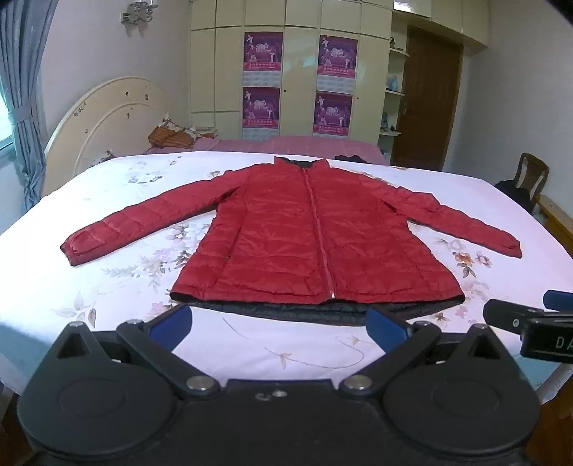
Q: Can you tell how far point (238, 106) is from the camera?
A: 2.59 meters.
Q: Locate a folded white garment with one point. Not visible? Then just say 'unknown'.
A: unknown
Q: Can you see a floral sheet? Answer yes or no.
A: Yes.
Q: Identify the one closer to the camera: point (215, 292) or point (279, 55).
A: Point (215, 292).
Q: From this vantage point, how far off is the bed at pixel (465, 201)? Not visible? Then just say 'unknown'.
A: 0.79 meters.
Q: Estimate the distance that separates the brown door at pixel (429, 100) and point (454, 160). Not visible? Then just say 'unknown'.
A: 0.85 meters.
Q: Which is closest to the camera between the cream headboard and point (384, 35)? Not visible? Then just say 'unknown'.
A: The cream headboard.
